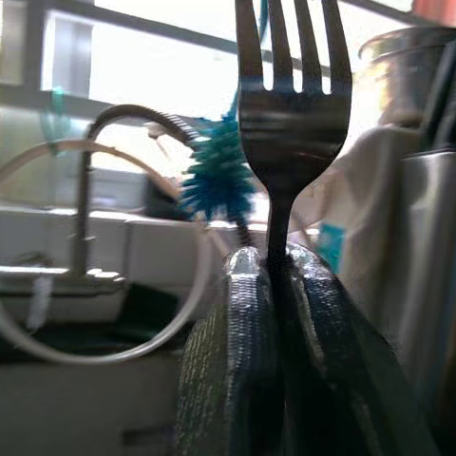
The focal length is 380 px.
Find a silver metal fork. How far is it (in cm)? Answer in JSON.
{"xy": [293, 132], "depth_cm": 9.3}
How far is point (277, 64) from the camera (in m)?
0.095
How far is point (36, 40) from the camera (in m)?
0.413
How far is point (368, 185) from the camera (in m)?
0.387
